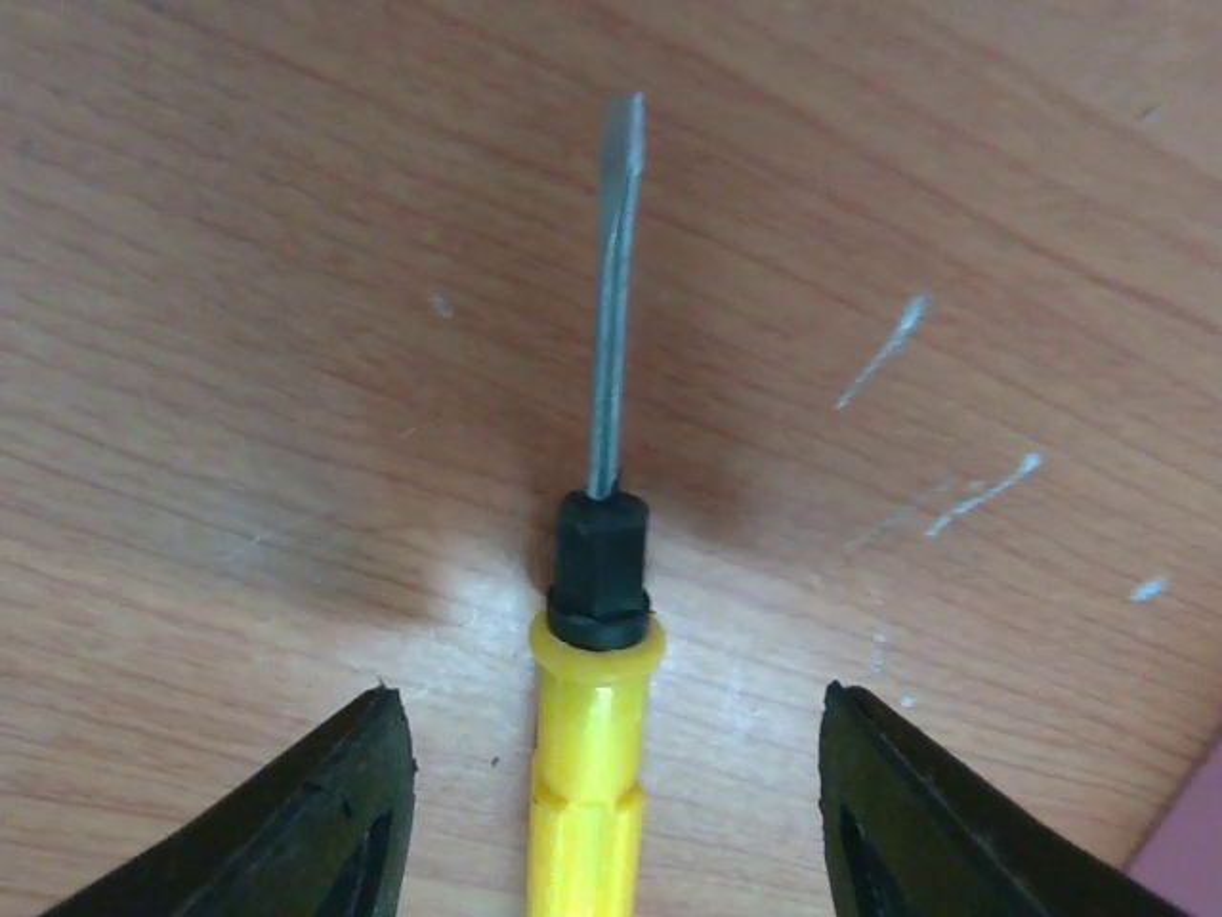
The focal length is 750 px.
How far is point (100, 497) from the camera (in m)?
0.101
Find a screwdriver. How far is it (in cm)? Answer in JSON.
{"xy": [596, 640], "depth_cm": 9.9}
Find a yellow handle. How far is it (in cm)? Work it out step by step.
Pixel: (587, 801)
Edges: (533, 766), (638, 767)
Size in pixels = √((638 − 533)² + (767 − 766)²) = 105 px
Real size ≈ 1.5 cm
Distance from the camera = focal length × real size ÷ size in pixels = 750 × 1.5 ÷ 105 = 10.7 cm
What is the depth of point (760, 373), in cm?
10.6
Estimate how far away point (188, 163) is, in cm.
9.0
